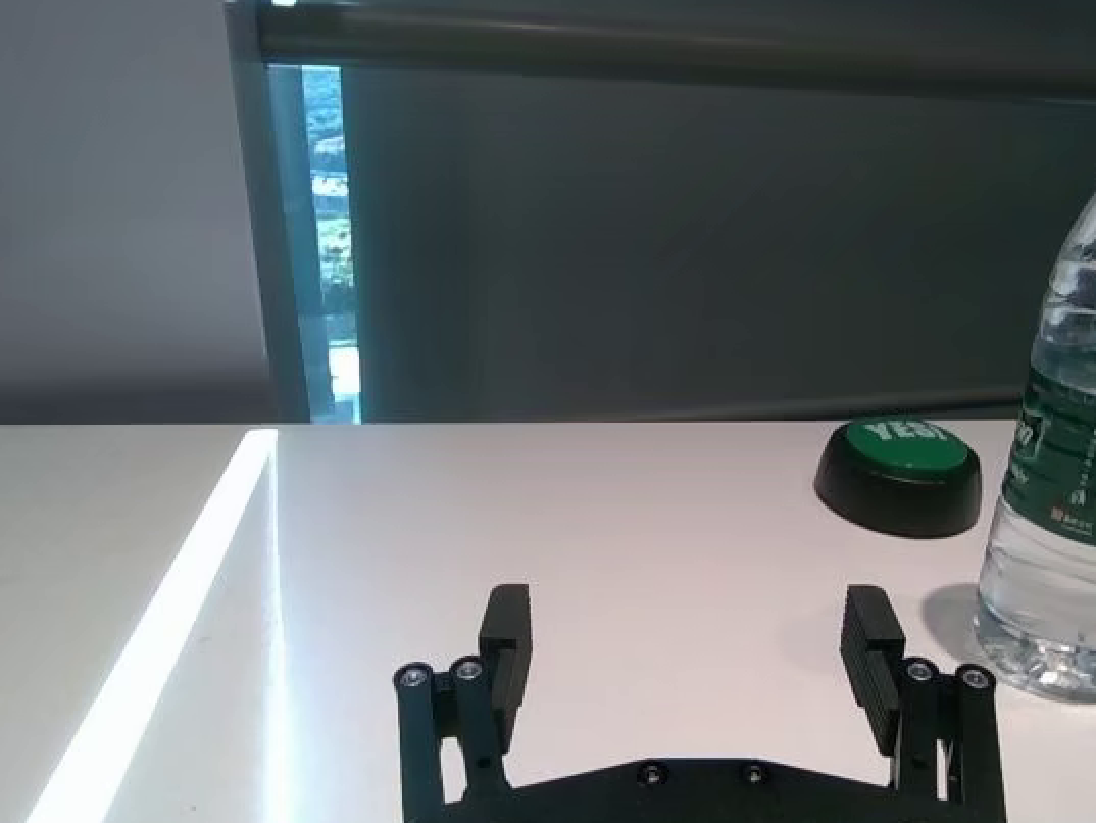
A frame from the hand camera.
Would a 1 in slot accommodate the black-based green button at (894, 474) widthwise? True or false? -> false
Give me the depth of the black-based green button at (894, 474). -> 399 mm from the camera.
